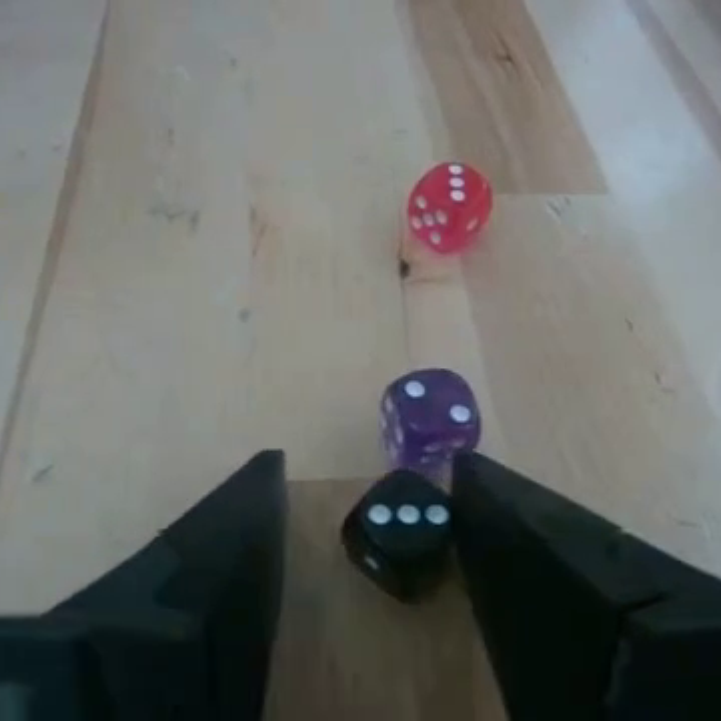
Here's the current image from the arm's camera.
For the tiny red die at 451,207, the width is 1.7 cm.
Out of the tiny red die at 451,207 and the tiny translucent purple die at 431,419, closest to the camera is the tiny translucent purple die.
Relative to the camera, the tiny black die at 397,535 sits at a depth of 9.7 cm.
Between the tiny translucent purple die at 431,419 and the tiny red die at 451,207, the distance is 5.3 cm.
